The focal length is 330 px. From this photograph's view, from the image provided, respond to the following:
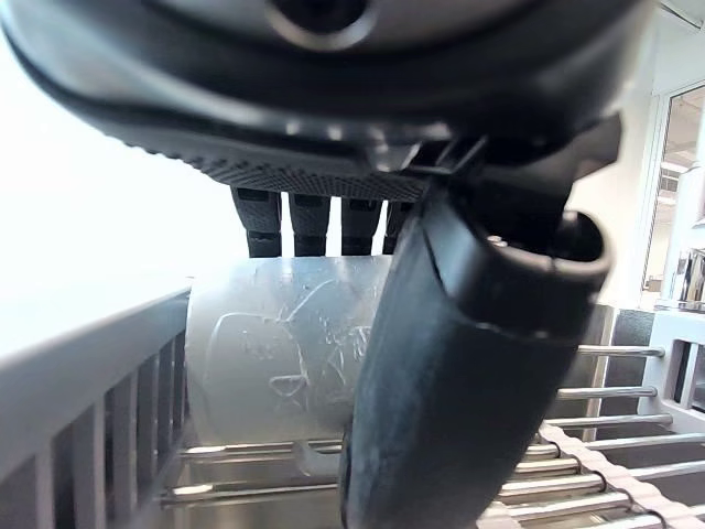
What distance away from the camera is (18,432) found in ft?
0.22

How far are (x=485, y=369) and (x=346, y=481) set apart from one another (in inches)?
1.85

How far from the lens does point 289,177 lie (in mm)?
72

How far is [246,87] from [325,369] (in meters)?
0.07

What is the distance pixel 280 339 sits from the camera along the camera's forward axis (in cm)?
9.3

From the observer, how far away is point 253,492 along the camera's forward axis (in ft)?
0.47

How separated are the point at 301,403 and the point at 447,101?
8.1cm

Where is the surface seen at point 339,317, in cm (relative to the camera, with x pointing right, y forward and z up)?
(-0.8, 9.6, -1.2)

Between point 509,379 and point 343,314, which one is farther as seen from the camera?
point 343,314

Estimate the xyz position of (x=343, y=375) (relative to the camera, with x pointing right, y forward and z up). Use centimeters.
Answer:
(-0.7, 9.2, -2.7)

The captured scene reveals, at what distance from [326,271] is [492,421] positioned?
2.51 inches

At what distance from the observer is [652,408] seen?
0.28 metres

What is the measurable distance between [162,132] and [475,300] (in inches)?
2.15

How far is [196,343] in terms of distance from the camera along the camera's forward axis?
0.304 feet

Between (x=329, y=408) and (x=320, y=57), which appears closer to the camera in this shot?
(x=320, y=57)

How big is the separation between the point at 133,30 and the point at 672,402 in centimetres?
38.8

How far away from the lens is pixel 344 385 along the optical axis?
3.63 inches

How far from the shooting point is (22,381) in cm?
6.8

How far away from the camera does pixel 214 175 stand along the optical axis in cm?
7.5

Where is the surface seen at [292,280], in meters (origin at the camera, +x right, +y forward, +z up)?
(-0.023, 0.101, -0.001)

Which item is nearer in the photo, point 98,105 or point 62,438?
point 98,105
